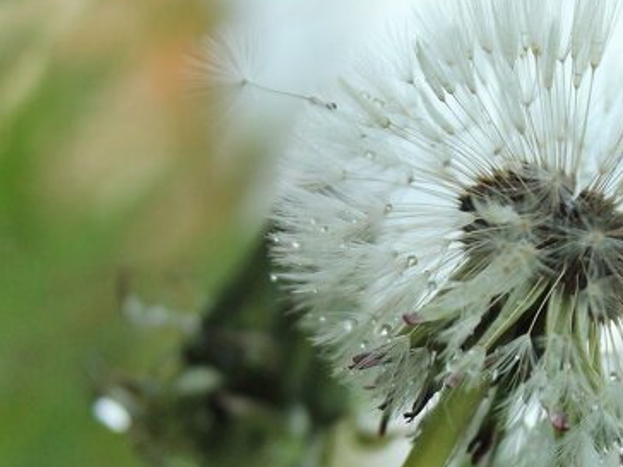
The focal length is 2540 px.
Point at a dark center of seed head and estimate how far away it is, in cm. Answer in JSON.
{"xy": [560, 235], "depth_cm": 19.8}
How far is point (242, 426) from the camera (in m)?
0.26
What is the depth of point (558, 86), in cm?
20.0
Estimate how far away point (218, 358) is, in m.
0.26
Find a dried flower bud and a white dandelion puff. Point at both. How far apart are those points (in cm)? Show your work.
Dried flower bud: pixel (235, 397), depth ≈ 25.4 cm
White dandelion puff: pixel (558, 242), depth ≈ 19.7 cm
Difference in the image plane ≈ 3.2 cm
Depth difference = 25.4 - 19.7 = 5.7 cm
Total distance = √(difference in the image plane² + depth difference²) = √(3.2² + 5.7²) = 6.5 cm
